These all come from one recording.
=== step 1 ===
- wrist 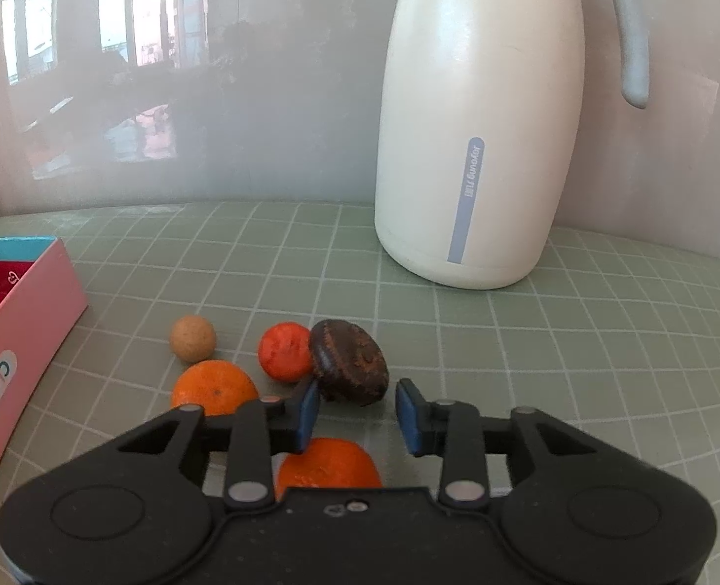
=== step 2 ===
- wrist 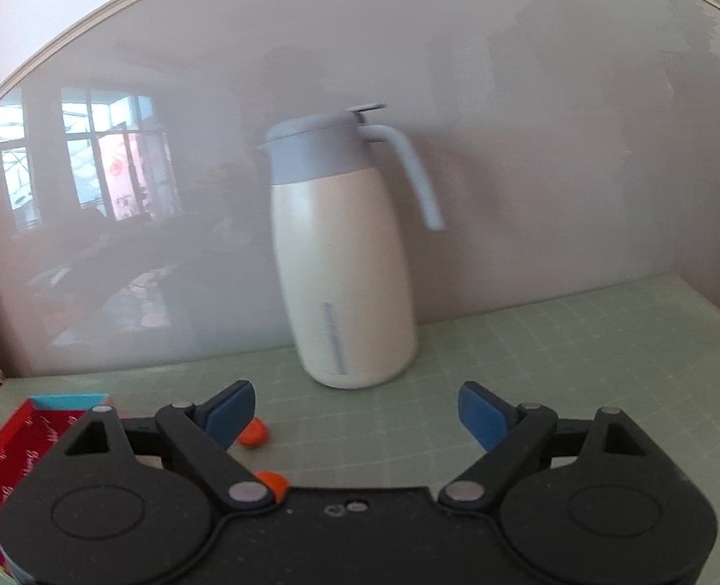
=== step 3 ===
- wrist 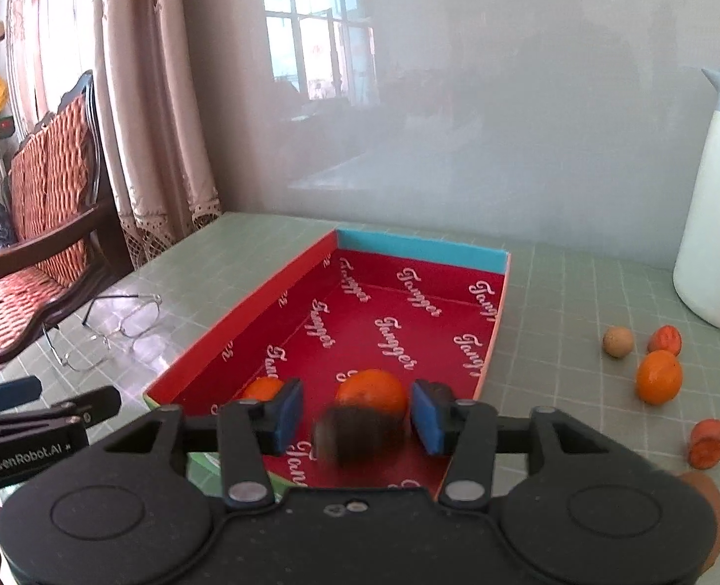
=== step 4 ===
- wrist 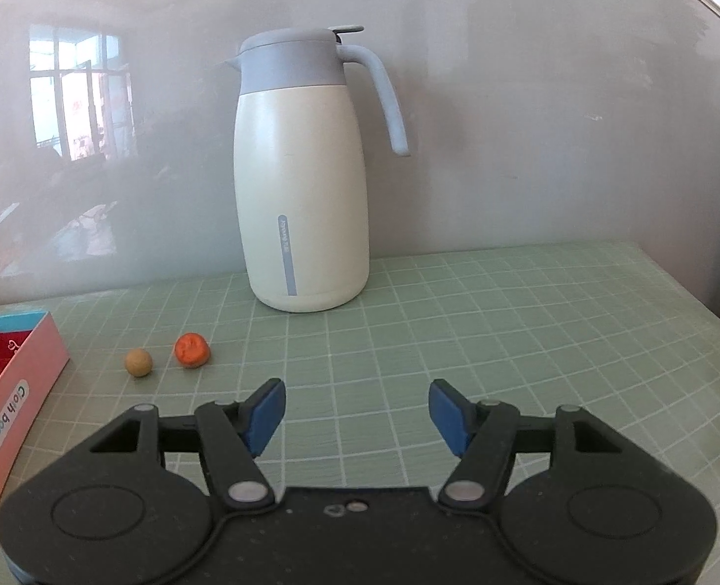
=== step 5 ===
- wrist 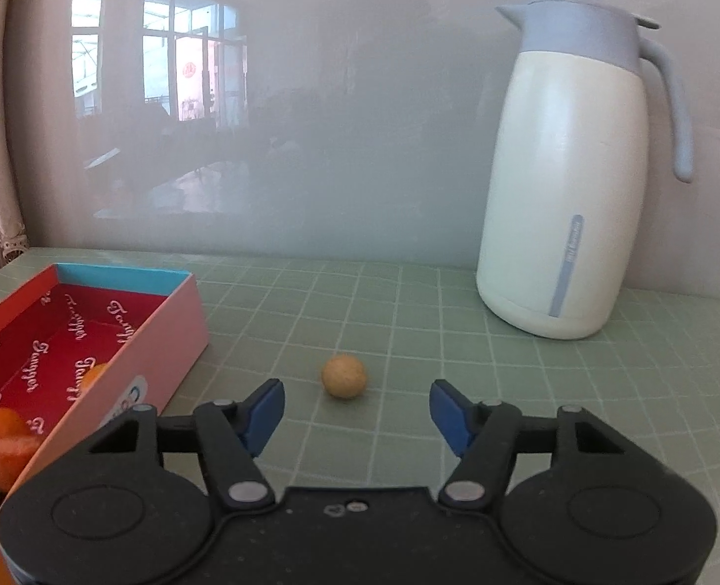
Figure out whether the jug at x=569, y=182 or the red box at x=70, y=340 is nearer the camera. The jug
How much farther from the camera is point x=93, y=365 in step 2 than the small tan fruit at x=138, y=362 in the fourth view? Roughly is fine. 0.24 meters
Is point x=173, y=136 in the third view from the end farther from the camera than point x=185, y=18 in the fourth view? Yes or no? Yes
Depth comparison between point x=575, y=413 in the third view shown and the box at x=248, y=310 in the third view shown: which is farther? The box at x=248, y=310 in the third view shown
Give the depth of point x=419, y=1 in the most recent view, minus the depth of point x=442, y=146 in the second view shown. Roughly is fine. -0.13 meters
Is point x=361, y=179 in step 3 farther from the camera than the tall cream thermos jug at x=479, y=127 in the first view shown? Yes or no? Yes
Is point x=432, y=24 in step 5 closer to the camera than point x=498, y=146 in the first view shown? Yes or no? No
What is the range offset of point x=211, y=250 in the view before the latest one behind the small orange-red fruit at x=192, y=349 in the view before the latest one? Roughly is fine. 0.17 meters
